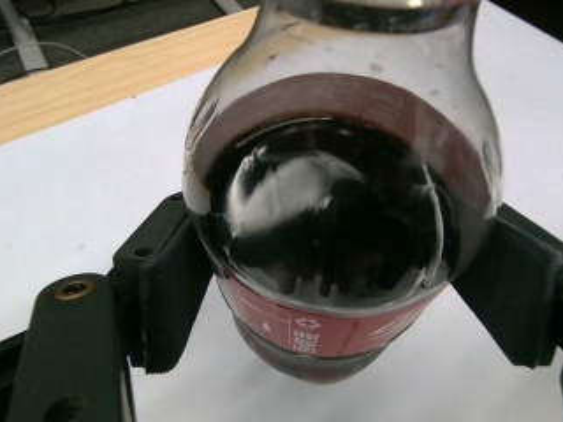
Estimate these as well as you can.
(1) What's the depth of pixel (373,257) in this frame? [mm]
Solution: 69 mm
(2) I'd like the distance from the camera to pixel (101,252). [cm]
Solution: 22.7 cm
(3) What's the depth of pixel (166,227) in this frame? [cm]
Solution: 8.8 cm
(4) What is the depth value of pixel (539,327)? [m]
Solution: 0.076 m
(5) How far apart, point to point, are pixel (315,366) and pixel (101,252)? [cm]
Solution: 17.2 cm
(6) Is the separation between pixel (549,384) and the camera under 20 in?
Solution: yes
